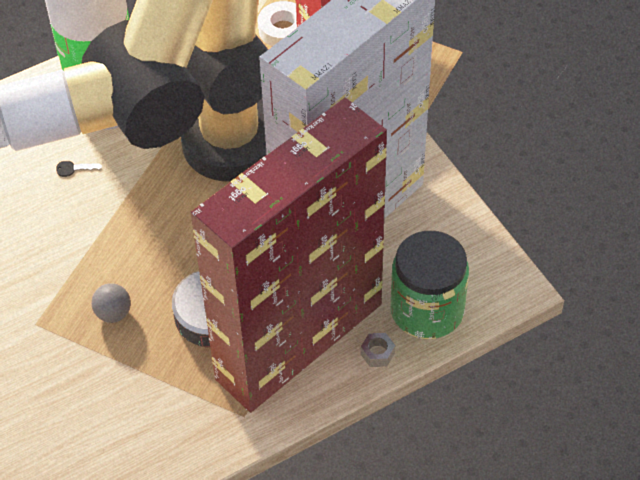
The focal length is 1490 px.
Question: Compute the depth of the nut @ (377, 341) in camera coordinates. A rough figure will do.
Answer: 1.6 meters

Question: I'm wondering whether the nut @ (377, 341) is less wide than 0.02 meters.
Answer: no

